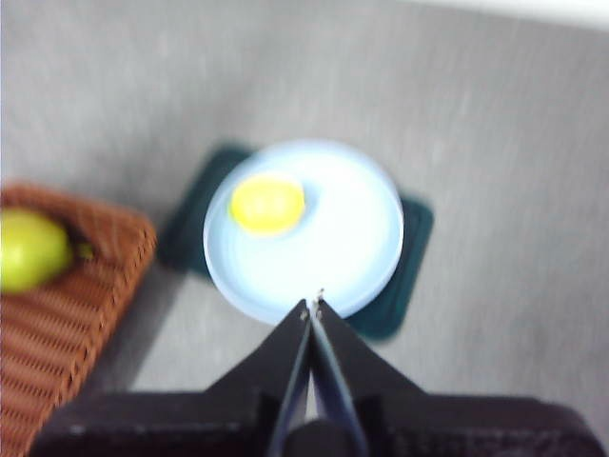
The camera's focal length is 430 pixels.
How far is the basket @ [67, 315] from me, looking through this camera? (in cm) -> I'd estimate 42 cm.
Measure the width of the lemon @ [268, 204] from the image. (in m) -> It's about 0.07 m across.
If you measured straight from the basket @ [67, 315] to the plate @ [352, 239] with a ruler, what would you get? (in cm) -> They're about 29 cm apart.
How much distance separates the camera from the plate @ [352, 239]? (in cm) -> Close to 44 cm.
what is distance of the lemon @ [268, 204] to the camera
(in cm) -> Approximately 41 cm.
